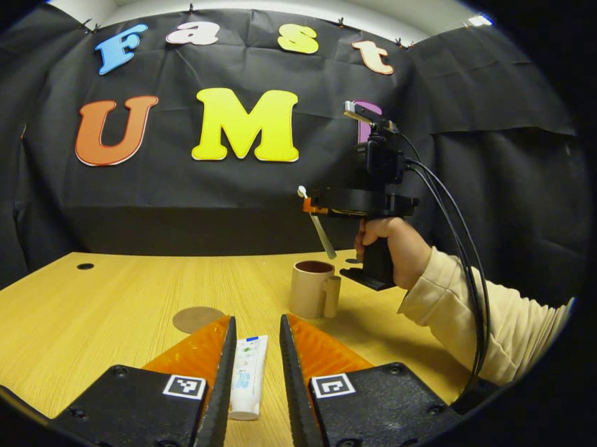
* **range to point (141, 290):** 36.6 cm
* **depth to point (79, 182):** 45.8 cm
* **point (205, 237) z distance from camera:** 65.1 cm
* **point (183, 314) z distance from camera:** 32.0 cm
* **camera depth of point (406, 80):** 83.8 cm
